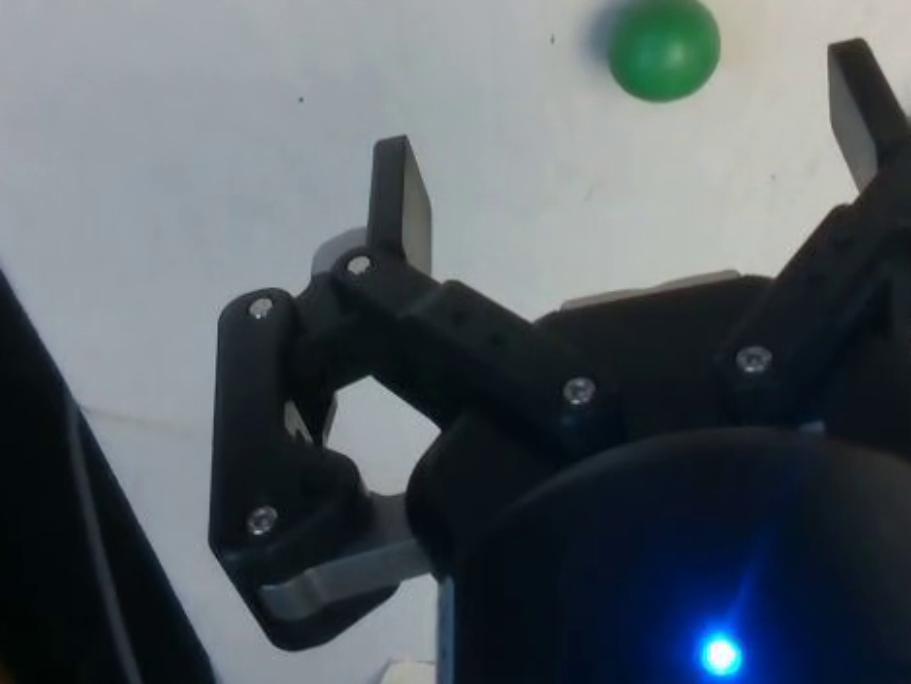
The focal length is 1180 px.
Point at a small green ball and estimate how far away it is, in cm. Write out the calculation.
Location: (665, 37)
Opposite edges: (608, 47), (719, 47)
Size in the image = 719 - 608 = 111 px
Real size: about 4.2 cm
Depth = focal length * real size / size in the image = 1180 * 4.2 / 111 = 44.6 cm
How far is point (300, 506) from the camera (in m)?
0.145
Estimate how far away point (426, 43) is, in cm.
49.6
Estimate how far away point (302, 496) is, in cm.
14.6
